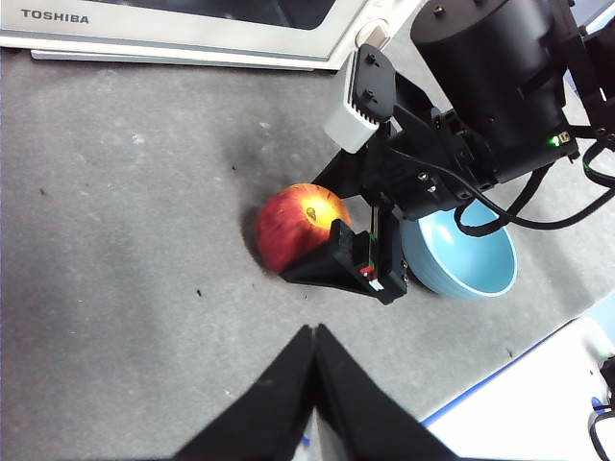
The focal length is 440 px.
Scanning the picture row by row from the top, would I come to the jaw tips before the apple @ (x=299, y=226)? No.
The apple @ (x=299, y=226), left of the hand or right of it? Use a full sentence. From the hand's current position, the apple @ (x=299, y=226) is to the left.
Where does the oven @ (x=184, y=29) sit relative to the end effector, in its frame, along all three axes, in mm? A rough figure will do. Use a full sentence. Getting the fingertips onto the oven @ (x=184, y=29) requires moving 108 mm left, 100 mm up and 291 mm forward.
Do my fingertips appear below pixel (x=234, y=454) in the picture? No.
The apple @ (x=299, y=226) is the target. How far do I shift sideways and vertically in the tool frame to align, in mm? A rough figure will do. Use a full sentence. In the gripper frame, pointing the fingers straight at the apple @ (x=299, y=226) calls for a shift of 12 mm left and 37 mm down.
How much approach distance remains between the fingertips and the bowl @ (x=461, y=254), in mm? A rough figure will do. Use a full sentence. Ignoring sideways offset, the bowl @ (x=461, y=254) is ahead of the fingertips along the approach axis by 322 mm.
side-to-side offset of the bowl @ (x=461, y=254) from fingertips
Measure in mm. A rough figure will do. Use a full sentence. Lining my fingers up with the bowl @ (x=461, y=254) takes a sideways move of 155 mm right.
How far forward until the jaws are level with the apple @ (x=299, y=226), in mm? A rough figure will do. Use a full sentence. Depth-wise, along the approach, the apple @ (x=299, y=226) lies in front of the fingers by 192 mm.
